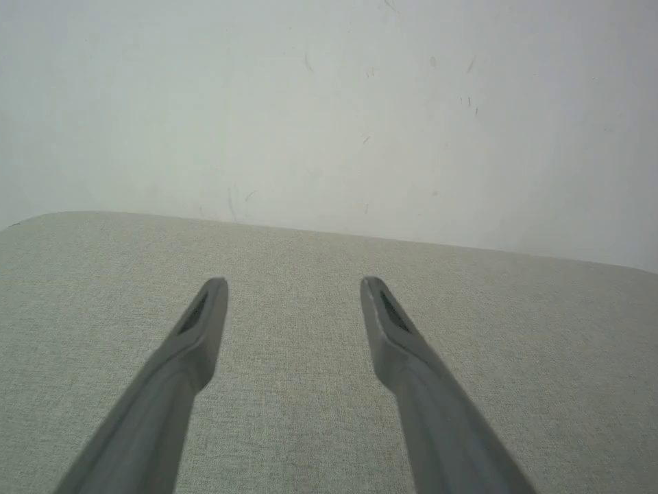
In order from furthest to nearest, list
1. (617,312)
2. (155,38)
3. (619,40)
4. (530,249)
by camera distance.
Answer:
(530,249) → (619,40) → (155,38) → (617,312)

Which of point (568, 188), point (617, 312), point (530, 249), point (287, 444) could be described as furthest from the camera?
point (530, 249)

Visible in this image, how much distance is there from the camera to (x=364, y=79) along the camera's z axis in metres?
0.553

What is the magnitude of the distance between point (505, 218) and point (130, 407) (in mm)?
758

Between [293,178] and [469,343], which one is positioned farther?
[293,178]

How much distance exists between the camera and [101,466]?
0.168 feet

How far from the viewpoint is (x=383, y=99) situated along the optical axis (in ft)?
1.874

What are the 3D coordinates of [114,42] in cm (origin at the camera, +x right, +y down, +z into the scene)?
(-33.3, -31.8, 48.8)

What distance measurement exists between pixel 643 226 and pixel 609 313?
0.497 metres

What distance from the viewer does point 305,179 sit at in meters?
0.627

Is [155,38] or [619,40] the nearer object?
[155,38]

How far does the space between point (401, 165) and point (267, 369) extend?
0.483 metres

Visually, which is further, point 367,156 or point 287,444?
point 367,156

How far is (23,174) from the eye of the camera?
57.2cm

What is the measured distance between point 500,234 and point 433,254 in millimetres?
321

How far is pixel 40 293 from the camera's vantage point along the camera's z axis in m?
0.291

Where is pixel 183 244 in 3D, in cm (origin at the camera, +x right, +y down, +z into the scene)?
(-17.6, -0.2, 40.0)

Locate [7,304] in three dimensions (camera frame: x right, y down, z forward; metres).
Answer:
(-0.283, 0.051, 0.275)

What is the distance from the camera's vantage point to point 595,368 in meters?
0.314

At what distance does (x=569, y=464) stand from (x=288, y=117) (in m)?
0.548

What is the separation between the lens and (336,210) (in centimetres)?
66.5

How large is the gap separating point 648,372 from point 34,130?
2.923ft

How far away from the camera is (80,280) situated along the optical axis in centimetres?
31.3
